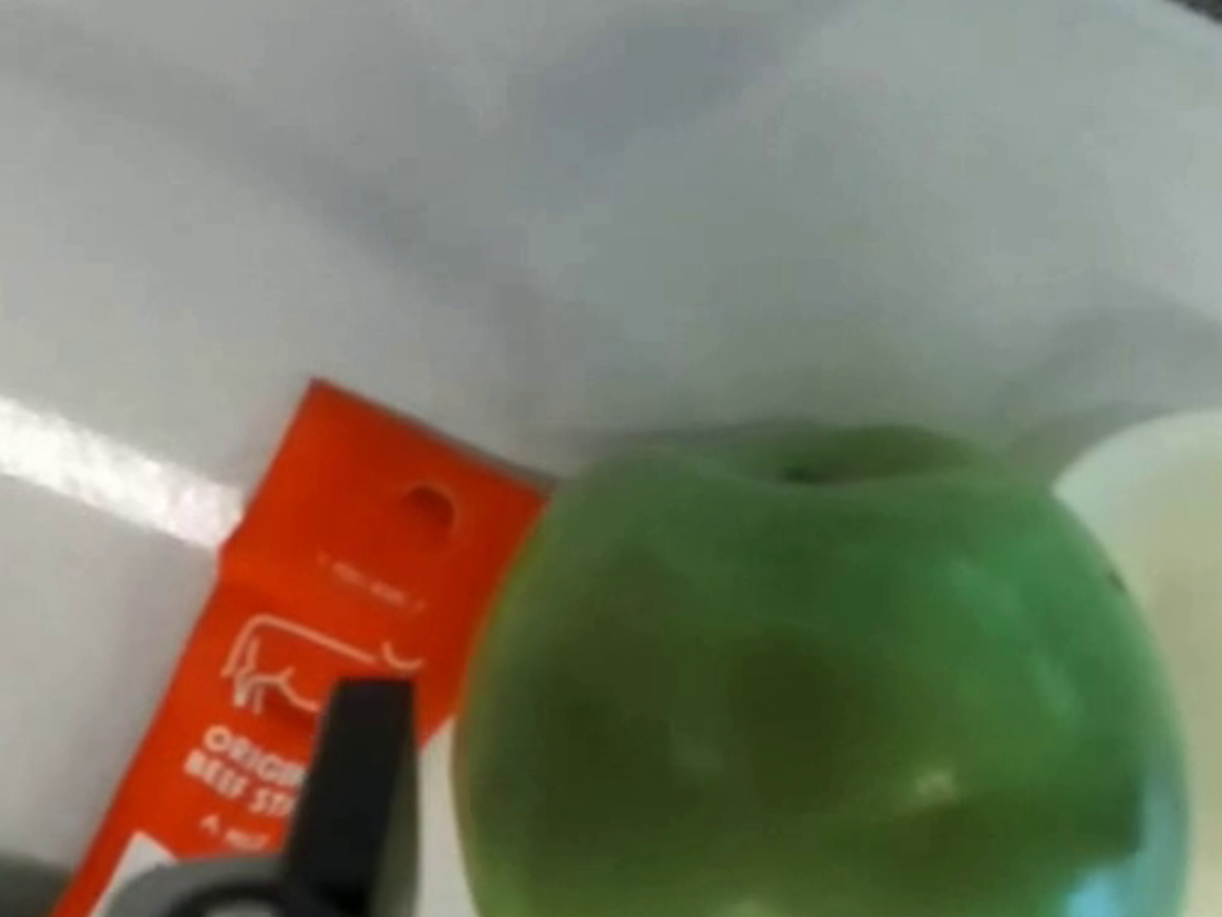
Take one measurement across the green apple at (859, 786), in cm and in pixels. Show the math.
Actual span: about 6.4 cm
Edges: (462, 831), (1177, 750)
Span in the image = sqrt((1177 - 462)^2 + (831 - 750)^2) = 720 px
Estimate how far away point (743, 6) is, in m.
0.183
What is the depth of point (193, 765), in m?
0.201
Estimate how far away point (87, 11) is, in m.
0.182
